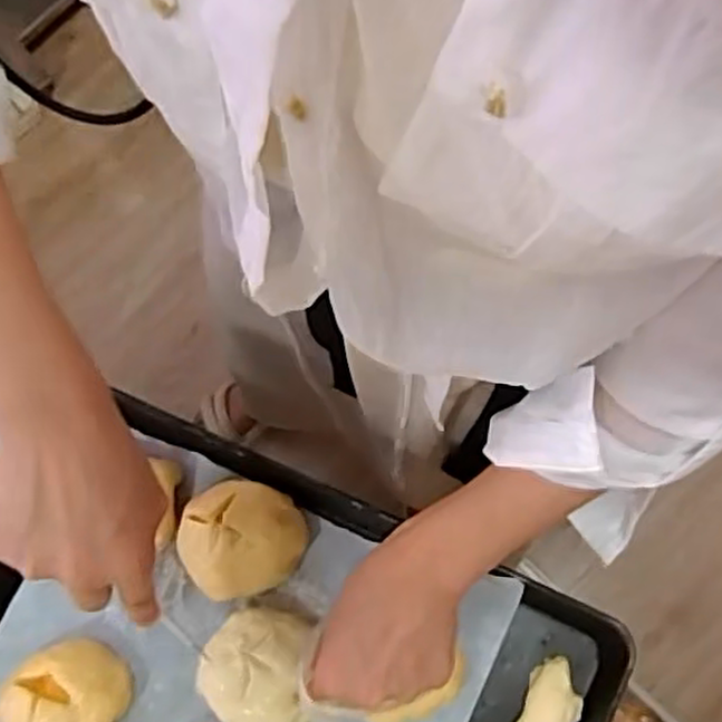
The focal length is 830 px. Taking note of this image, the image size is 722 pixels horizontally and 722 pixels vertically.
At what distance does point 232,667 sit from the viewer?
0.49m

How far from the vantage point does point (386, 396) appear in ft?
1.75

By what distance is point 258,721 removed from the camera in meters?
0.48

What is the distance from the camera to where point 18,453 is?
1.261 ft

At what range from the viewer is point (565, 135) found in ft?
0.70

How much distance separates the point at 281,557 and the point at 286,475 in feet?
0.18

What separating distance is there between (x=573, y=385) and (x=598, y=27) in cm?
21.4

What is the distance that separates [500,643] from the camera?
51.5 cm

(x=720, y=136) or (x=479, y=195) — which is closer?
(x=720, y=136)

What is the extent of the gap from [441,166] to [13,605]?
0.44m

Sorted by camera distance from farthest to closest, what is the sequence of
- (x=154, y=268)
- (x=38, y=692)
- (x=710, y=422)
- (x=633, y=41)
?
(x=154, y=268) > (x=38, y=692) > (x=710, y=422) > (x=633, y=41)

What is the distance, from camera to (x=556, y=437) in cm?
38.2

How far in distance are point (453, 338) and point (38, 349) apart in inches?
7.05

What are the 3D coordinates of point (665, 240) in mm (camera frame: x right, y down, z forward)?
(83, -32, 226)

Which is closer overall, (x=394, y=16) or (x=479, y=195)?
(x=394, y=16)

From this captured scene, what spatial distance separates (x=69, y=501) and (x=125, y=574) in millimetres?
42

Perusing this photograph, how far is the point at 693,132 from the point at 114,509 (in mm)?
299

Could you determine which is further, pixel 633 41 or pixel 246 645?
pixel 246 645

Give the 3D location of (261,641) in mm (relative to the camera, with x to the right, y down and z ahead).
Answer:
(-60, 173, 498)

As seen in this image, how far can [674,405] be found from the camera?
1.152 ft

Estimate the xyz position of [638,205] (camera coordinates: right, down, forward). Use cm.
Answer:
(7.2, -3.8, 21.4)

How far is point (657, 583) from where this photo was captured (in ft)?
4.12

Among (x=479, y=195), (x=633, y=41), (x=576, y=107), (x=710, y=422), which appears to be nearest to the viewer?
(x=633, y=41)
